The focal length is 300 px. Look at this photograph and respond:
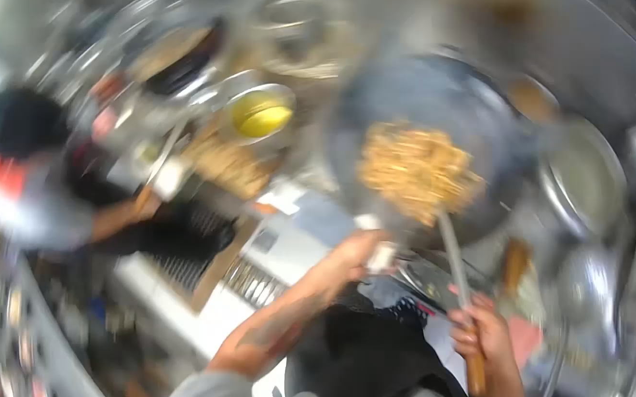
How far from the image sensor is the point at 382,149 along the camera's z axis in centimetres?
65.8

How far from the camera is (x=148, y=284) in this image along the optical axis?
4.915 ft

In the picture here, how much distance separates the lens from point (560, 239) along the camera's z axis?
24.02 inches

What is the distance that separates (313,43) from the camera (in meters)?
0.851

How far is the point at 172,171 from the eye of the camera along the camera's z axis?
0.834 metres

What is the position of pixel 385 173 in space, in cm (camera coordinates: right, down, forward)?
(14.2, -5.5, 61.7)

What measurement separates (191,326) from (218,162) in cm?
111.4

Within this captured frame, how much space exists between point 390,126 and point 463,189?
229 millimetres

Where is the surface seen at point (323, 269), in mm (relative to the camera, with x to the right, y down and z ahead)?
(8, 108, 446)

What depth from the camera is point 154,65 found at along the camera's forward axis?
2.976 feet

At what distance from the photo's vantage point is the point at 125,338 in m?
1.119

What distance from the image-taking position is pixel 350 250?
45.6 cm

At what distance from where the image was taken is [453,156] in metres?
0.572

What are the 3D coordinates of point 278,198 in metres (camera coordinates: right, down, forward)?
(-0.102, 0.001, 0.767)
